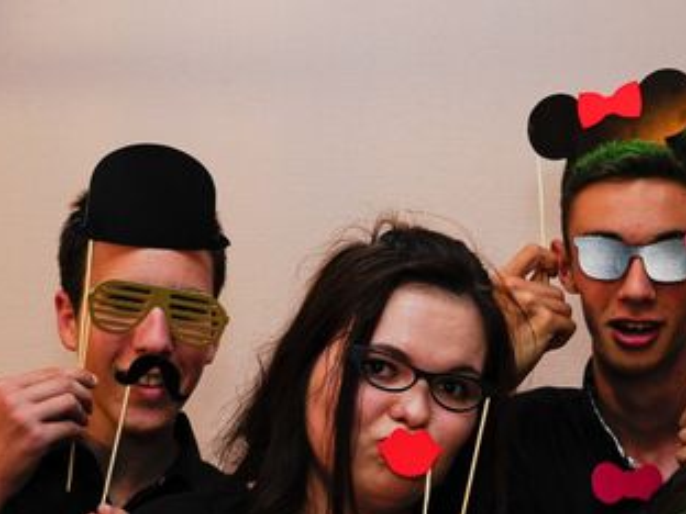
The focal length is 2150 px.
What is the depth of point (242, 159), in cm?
281.7
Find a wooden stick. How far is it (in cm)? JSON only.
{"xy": [82, 341], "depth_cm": 212.5}
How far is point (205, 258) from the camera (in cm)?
220.9
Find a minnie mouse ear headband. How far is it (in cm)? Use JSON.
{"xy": [614, 115], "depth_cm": 224.4}
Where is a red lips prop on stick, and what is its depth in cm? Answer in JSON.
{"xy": [414, 466], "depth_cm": 173.8}
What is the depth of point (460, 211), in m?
2.801
